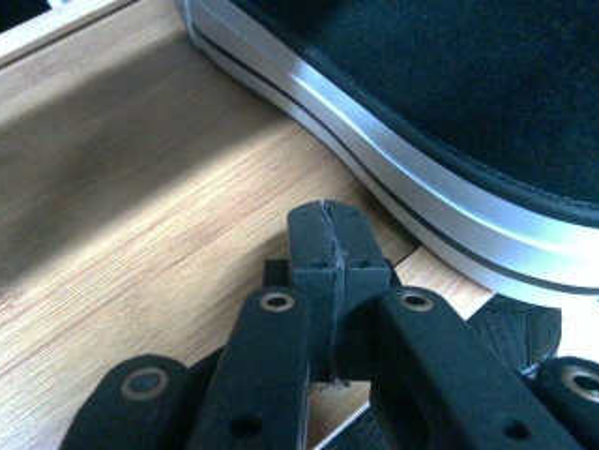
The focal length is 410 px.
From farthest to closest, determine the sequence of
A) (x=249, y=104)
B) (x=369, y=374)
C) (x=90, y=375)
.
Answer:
(x=249, y=104)
(x=90, y=375)
(x=369, y=374)

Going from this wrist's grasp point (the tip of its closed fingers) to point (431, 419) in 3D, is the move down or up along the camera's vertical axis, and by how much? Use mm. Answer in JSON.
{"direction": "down", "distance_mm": 19}

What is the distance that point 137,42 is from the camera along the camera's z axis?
179 mm

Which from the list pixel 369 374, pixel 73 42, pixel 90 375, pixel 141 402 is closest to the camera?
pixel 141 402

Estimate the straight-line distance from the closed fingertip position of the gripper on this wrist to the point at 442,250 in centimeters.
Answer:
3.7

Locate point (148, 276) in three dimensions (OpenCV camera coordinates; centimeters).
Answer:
(-4.4, 1.5, 11.7)

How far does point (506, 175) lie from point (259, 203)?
68mm

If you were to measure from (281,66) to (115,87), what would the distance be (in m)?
0.077

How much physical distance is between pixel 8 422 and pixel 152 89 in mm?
123

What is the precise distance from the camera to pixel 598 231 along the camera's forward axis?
0.093 metres

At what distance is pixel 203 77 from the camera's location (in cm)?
16.2

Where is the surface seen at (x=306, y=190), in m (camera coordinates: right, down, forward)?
(0.002, -0.011, 0.127)

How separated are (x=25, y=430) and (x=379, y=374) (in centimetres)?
8.9

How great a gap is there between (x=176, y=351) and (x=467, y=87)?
3.98 inches

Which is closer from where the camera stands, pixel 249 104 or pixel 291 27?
pixel 291 27

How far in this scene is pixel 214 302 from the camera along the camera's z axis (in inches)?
4.36

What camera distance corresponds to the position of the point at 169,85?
161mm

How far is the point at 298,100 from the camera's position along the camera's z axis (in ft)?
0.445

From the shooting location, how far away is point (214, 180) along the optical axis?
0.438 feet

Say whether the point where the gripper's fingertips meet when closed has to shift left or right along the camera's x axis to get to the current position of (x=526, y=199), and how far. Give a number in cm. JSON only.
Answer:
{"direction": "right", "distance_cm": 4.8}

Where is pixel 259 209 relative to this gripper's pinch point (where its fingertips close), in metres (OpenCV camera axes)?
(-0.018, -0.013, 0.012)

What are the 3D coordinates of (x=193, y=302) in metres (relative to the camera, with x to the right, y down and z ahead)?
(-0.029, 0.021, 0.111)

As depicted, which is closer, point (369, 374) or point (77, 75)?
point (369, 374)

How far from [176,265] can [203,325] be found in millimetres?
21

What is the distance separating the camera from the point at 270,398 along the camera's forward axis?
0.172 ft

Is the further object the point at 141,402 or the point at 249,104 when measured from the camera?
the point at 249,104

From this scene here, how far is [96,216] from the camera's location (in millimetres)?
131
